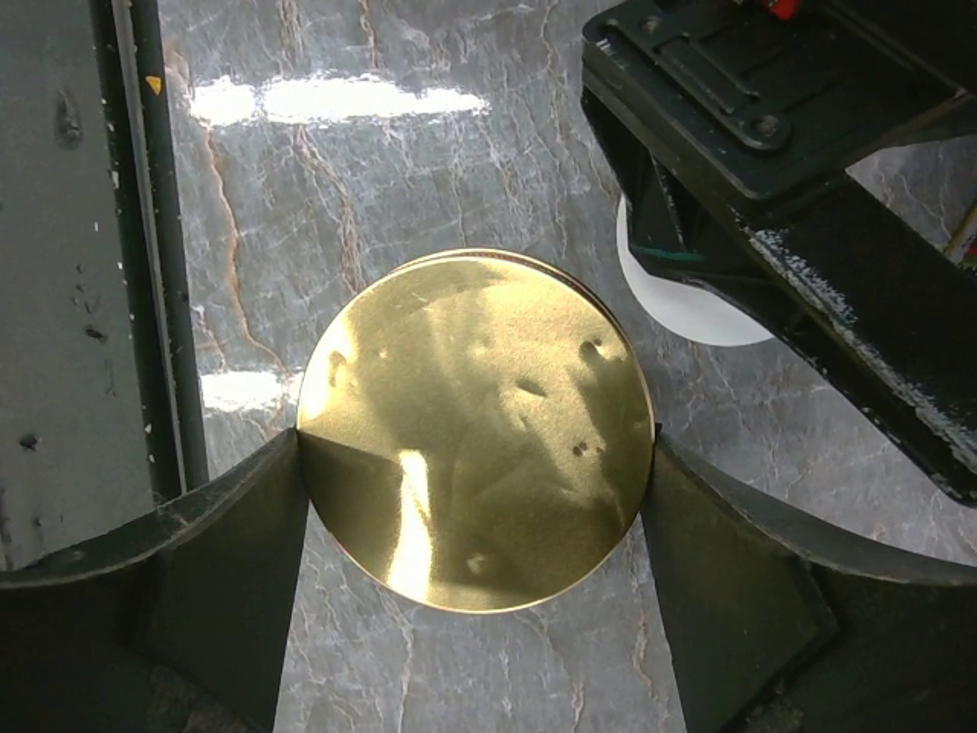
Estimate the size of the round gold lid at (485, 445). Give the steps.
Actual span ≈ 8.0 cm
Opposite edges: (377, 283), (577, 583)
Span in the image = √((577 - 377)² + (583 - 283)²) = 361 px
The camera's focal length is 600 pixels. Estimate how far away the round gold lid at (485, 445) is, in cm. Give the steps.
Depth = focal length × actual span / span in the image = 600 × 8.0 / 361 = 13.3 cm
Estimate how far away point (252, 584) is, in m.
0.11
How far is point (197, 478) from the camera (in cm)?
22.7
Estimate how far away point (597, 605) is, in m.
0.23
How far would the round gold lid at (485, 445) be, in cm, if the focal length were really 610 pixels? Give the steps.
Depth = focal length × actual span / span in the image = 610 × 8.0 / 361 = 13.5 cm
